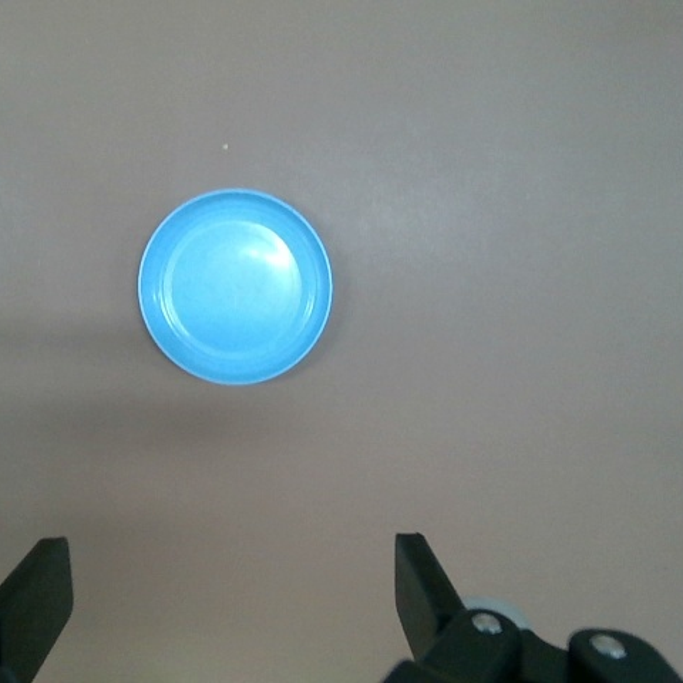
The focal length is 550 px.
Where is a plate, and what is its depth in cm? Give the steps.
Location: (235, 276)
Edges: (138, 286), (332, 286)
Apparent span = 332 - 138 = 194 px
Real span ≈ 19.7 cm
Distance from the camera = focal length * real span / apparent span = 550 * 19.7 / 194 = 55.9 cm
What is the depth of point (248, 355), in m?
0.58
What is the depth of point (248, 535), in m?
0.62
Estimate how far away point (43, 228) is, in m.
0.58
